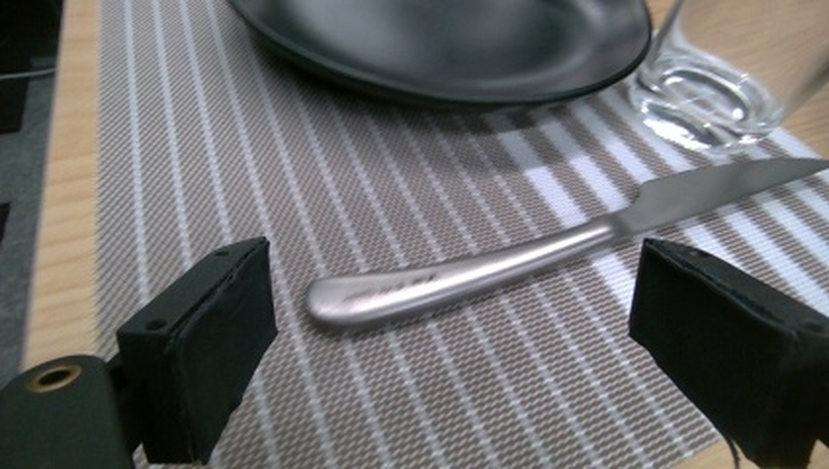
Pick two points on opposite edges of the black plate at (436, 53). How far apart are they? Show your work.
Actual span: about 15.9 cm
Edges: (276, 52), (646, 52)
Span in pixels = 646 - 276 = 370 px
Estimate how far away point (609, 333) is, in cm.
13.4
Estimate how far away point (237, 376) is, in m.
0.079
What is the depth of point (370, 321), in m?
0.124
